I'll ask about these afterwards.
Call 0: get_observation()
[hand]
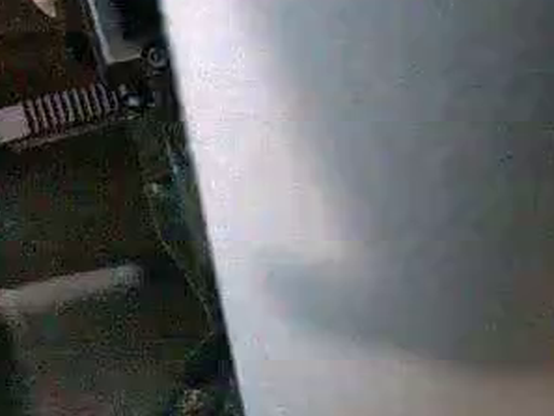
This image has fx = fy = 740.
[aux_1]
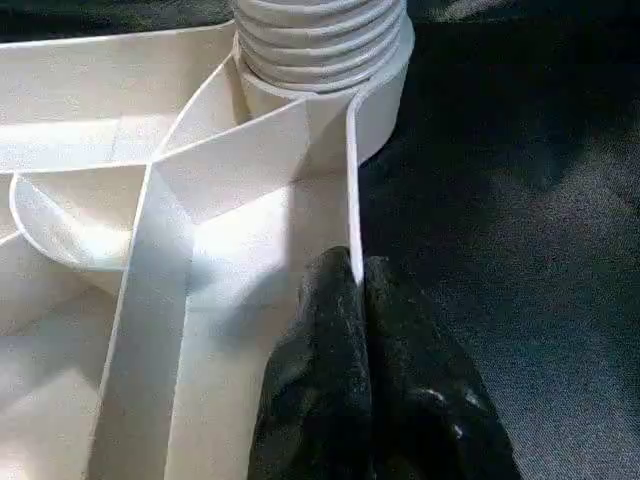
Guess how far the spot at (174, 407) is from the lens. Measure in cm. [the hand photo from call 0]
The distance from the camera to the spot at (174, 407) is 8.0 cm.
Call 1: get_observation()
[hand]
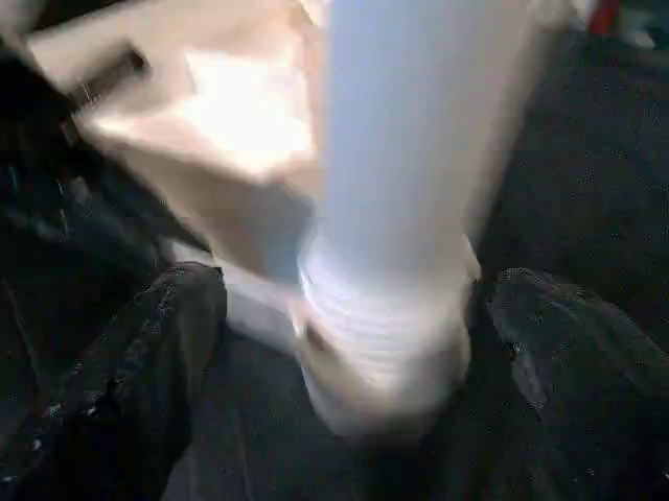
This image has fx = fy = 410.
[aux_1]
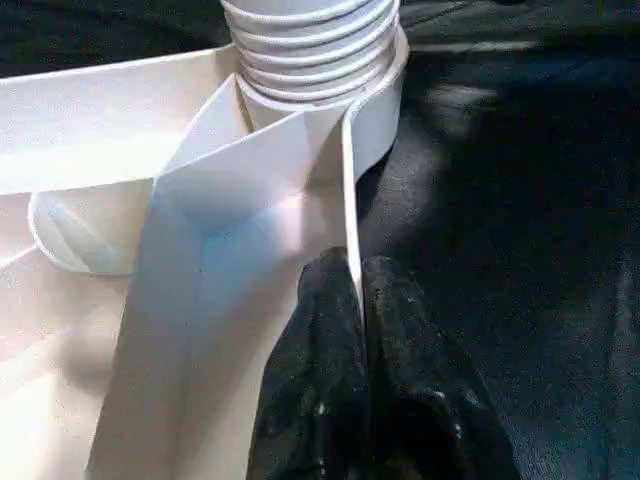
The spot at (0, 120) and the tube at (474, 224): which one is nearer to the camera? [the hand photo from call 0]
Between the spot at (0, 120) and the tube at (474, 224), the one closer to the camera is the tube at (474, 224).
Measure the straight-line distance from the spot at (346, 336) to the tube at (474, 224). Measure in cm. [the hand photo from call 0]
distance from the spot at (346, 336) to the tube at (474, 224) is roughly 1.5 cm
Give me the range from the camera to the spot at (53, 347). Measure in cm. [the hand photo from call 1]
Seen from the camera, the spot at (53, 347) lies at a depth of 17.0 cm.
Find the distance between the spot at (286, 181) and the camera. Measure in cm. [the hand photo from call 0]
The spot at (286, 181) has a depth from the camera of 5.0 cm.
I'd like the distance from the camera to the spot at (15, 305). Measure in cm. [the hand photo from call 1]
The estimated depth of the spot at (15, 305) from the camera is 18.4 cm.
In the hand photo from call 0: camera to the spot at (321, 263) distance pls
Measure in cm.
The estimated depth of the spot at (321, 263) from the camera is 5.2 cm.
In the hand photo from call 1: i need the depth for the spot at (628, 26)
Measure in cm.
The spot at (628, 26) sits 47.6 cm from the camera.
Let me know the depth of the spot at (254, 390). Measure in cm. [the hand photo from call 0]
The depth of the spot at (254, 390) is 6.8 cm.
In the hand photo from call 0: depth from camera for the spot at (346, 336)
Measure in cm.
The camera sees the spot at (346, 336) at a depth of 5.4 cm.
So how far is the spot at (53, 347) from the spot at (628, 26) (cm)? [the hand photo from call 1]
The distance separating the spot at (53, 347) and the spot at (628, 26) is roughly 63.6 cm.
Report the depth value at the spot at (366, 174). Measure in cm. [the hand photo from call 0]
The spot at (366, 174) appears at a camera distance of 4.7 cm.
